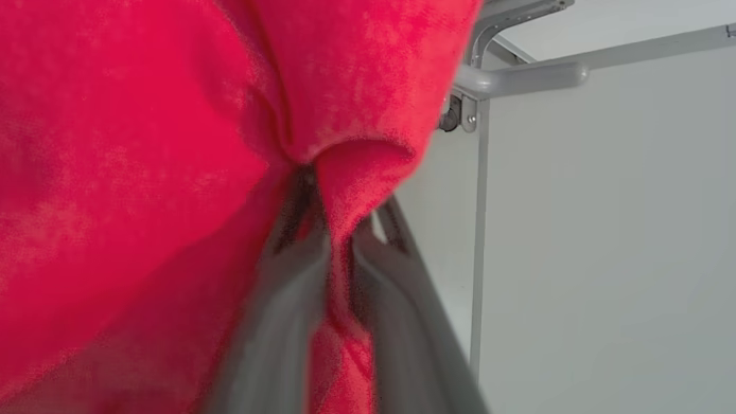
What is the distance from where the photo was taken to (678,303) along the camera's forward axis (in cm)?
63.4

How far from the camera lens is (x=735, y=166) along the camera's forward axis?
0.607 metres

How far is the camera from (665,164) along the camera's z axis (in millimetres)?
663

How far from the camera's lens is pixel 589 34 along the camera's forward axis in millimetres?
829

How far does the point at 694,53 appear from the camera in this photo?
2.241 ft

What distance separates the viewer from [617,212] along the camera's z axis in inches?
27.40

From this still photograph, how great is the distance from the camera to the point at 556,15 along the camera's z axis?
2.588ft

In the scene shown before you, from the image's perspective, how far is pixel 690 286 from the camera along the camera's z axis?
2.065 ft

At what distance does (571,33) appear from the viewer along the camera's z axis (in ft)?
2.738
